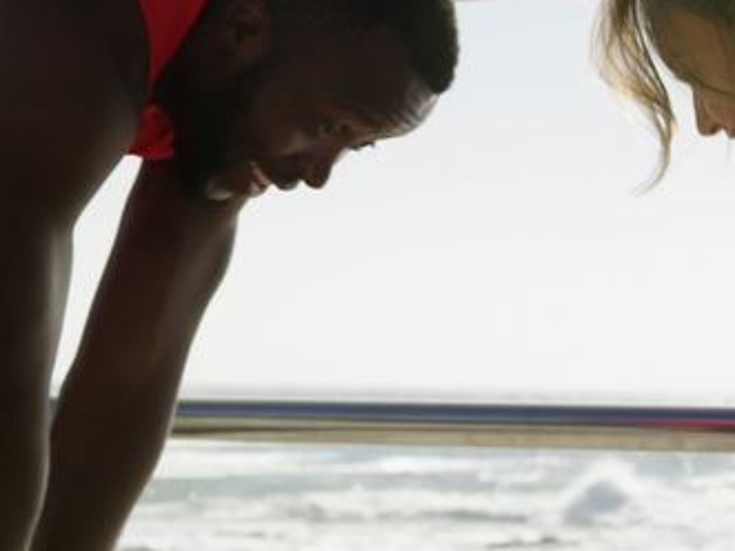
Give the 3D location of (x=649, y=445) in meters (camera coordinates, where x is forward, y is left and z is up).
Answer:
(2.06, -0.25, -0.15)

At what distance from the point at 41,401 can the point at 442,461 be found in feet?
51.4

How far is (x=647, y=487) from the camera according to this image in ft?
47.9

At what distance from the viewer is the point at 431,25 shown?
5.35 ft

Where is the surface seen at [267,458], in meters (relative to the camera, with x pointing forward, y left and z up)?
(16.35, 0.70, -1.28)

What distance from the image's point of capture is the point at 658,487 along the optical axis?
14.6m

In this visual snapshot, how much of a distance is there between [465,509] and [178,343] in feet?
40.0

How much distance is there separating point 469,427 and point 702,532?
10775 mm

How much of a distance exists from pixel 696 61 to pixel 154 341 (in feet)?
1.69

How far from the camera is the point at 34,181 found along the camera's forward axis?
1.37 meters

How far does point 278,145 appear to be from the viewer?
1.64 m

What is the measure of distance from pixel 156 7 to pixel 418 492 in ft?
44.0

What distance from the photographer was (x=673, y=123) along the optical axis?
5.20 ft

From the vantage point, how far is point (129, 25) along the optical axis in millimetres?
1470

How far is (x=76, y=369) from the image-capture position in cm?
183

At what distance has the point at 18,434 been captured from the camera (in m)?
1.39

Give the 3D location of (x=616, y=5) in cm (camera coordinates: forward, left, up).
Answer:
(158, -17, 18)
